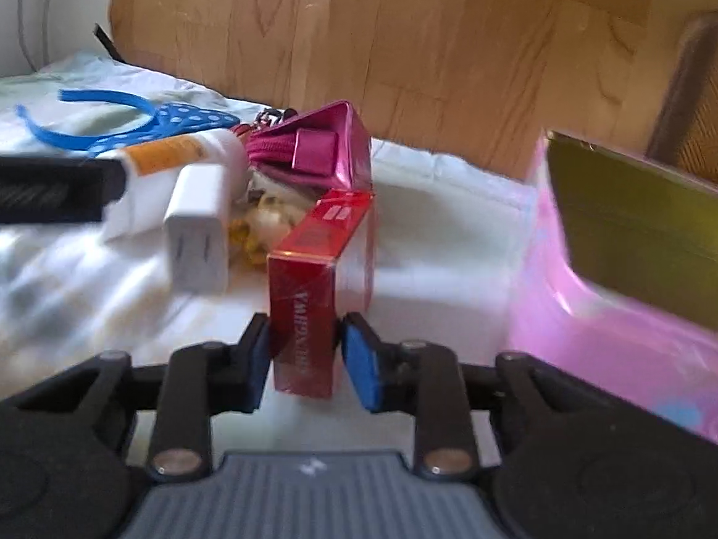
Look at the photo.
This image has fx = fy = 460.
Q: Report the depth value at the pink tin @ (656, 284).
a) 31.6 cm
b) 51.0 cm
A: a)
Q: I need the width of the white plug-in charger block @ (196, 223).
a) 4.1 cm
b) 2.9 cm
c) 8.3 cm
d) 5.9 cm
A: b)
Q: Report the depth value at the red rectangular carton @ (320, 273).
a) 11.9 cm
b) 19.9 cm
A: a)
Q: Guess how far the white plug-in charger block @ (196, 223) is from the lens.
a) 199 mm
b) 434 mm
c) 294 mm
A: a)
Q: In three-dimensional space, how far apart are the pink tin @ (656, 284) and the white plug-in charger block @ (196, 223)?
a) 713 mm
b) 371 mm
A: b)
